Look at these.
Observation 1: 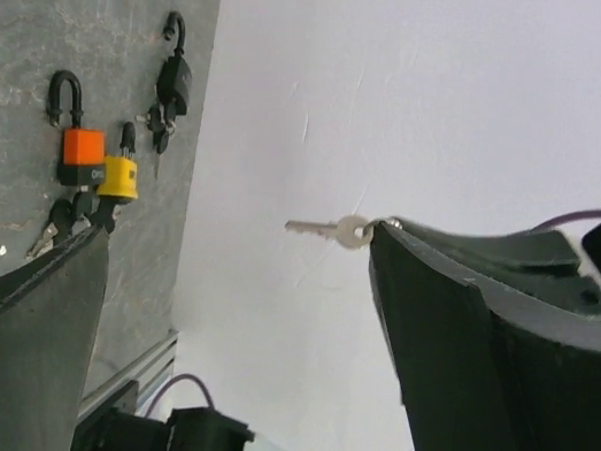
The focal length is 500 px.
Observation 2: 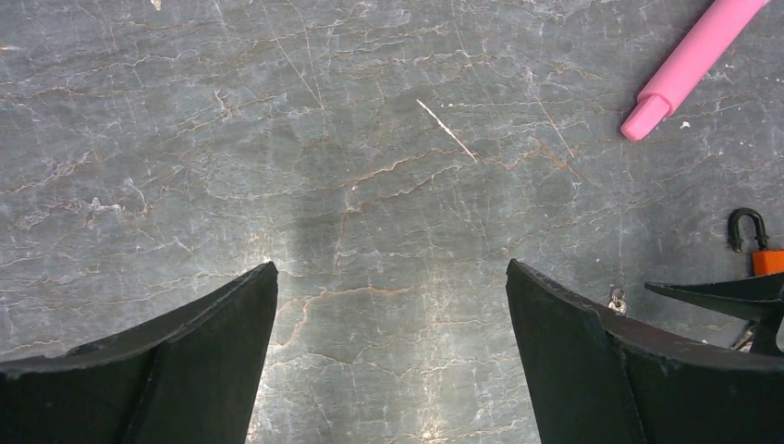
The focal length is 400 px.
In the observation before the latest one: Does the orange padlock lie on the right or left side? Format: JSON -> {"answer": "left"}
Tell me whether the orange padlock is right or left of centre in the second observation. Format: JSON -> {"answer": "right"}
